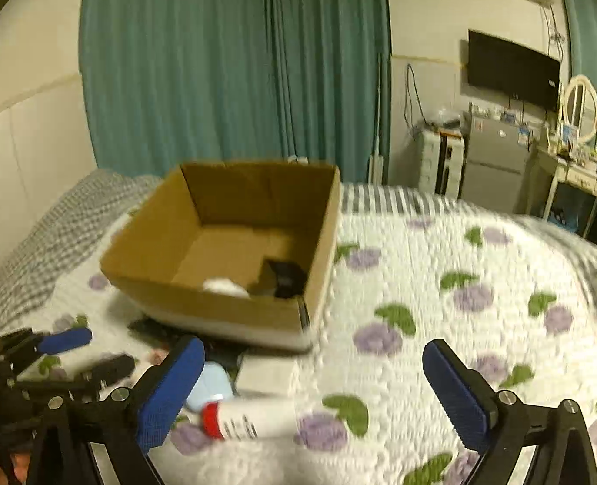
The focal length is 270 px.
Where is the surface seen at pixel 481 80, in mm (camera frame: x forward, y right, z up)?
(1253, 1211, 1144)

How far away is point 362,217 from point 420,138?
4.609ft

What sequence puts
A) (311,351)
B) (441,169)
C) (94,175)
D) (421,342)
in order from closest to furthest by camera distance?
(421,342) < (311,351) < (94,175) < (441,169)

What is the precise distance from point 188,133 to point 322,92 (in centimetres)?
116.7

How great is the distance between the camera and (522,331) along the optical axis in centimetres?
19.4

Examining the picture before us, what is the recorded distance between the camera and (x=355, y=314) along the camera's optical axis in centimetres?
27.2

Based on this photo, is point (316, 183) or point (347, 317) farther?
point (316, 183)

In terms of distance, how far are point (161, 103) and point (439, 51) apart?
5.898ft

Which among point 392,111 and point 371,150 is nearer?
point 392,111

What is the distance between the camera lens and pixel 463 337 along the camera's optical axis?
0.22 meters

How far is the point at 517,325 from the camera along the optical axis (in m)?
0.20

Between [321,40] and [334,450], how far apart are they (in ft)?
7.61

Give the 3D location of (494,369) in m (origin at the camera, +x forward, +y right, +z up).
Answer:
(0.179, 0.182, -0.116)

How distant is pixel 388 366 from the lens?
21.7 centimetres

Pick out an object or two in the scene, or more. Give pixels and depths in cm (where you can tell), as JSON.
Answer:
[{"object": "open cardboard box", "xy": [193, 295], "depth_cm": 19.7}, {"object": "red cap", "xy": [212, 421], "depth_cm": 17.1}, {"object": "pale blue case", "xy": [210, 384], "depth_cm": 21.5}, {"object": "small fridge", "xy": [495, 169], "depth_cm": 127.0}, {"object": "wall TV", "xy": [512, 69]}, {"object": "dressing table", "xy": [584, 174]}]

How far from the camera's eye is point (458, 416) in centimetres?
6.4

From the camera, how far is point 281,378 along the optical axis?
217 millimetres

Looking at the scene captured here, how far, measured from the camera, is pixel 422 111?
163.1cm
